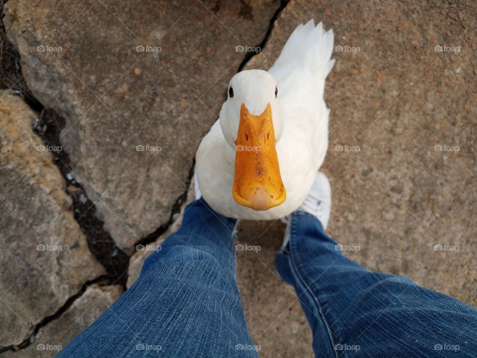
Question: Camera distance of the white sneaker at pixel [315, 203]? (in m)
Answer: 0.702 metres.

